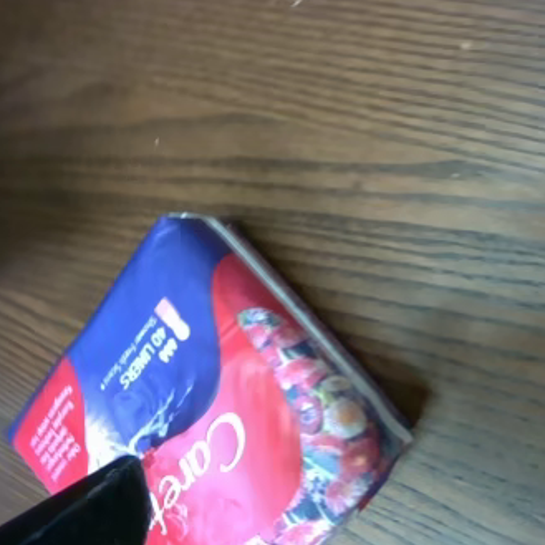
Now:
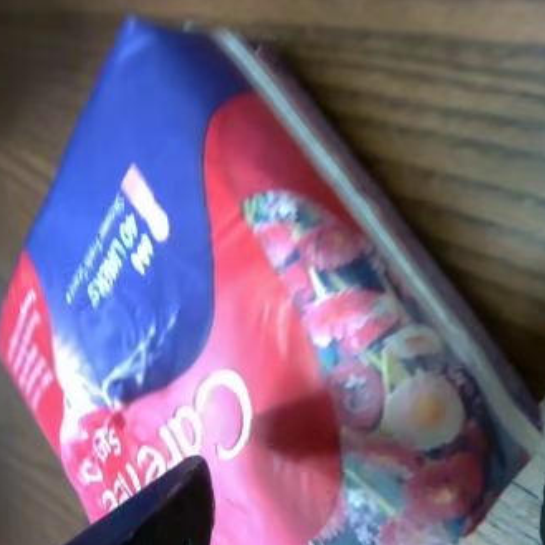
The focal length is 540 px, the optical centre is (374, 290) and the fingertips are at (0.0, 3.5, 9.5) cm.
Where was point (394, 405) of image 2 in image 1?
[329, 416]
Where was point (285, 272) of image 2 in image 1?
[263, 351]
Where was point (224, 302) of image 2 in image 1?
[226, 372]
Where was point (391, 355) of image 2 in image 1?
[325, 390]
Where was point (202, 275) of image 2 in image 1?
[212, 357]
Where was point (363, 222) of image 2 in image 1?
[301, 322]
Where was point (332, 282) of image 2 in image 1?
[289, 354]
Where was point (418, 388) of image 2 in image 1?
[340, 406]
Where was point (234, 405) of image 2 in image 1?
[232, 434]
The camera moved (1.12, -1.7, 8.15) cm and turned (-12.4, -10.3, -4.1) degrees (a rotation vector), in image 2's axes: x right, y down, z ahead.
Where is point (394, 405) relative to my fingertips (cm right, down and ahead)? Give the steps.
Same point in image 1: (329, 416)
Lens distortion: small
Without the rotation = (329, 416) rotated by (12.4, 10.3, 4.1) degrees = (422, 297)
Parallax in y = 297 − 405 = -108 px
Pixels from centre = 297 − 290 = 7 px
Depth = (focal length × move down − pixels from centre × move ahead) ÷ parallax = (540 × (-1.7) − 7 × 8.15) ÷ (-108) = (-918 − 57.05) ÷ (-108) = -975.05 ÷ (-108) = 9.0 cm
Right of the camera = (x − centre x) × depth ÷ focal length = (394 − 374) × 9.0 ÷ 540 = 0.3 cm
Down from the camera = (y − centre y) × depth ÷ focal length = (405 − 290) × 9.0 ÷ 540 = 1.9 cm
Offset = (right, down, depth) − fingertips = (0.3, 1.9, 9.0) − (0.0, 3.5, 9.5) = (0.3, -1.6, -0.5) cm
Between the fingers? maybe
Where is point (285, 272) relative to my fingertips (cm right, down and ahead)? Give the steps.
Same point in image 1: (263, 351)
Lens distortion: small
Without the rotation = (263, 351) rotated by (12.4, 10.3, 4.1) degrees = (362, 229)
Parallax in x = 362 − 285 = 77 px
Pixels from centre = 362 − 374 = -12 px
Depth = (focal length × move right − pixels from centre × move ahead) ÷ parallax = (540 × 1.12 − (-12) × 8.15) ÷ 77 = (604.8 − (-97.8)) ÷ 77 = 702.6 ÷ 77 = 9.1 cm
Right of the camera = (x − centre x) × depth ÷ focal length = (285 − 374) × 9.1 ÷ 540 = -1.5 cm
Down from the camera = (y − centre y) × depth ÷ focal length = (272 − 290) × 9.1 ÷ 540 = -0.3 cm
Offset = (right, down, depth) − fingertips = (-1.5, -0.3, 9.1) − (0.0, 3.5, 9.5) = (-1.5, -3.8, -0.4) cm
Between the fingers? no
